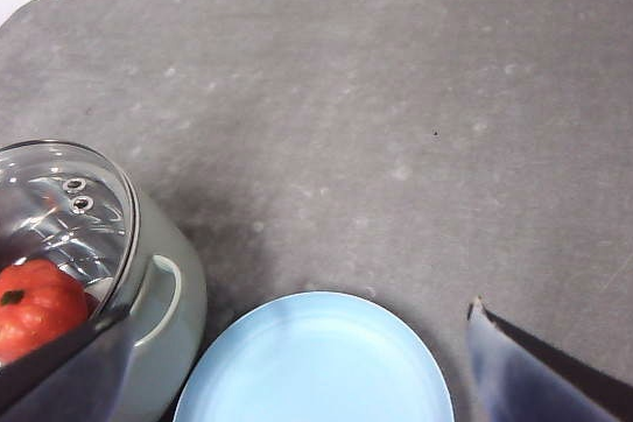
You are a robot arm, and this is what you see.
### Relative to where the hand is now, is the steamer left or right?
left

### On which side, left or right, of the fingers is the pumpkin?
left

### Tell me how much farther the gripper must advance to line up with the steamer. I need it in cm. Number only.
15.6

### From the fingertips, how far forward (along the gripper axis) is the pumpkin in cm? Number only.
21.1

